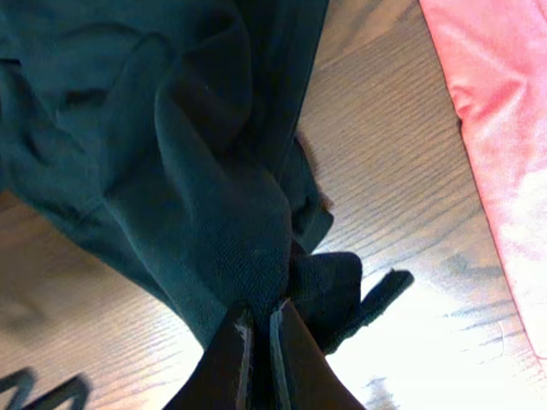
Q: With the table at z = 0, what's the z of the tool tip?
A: 9.4 inches.
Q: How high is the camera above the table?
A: 12.9 inches.
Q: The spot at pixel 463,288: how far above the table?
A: 0.0 inches.
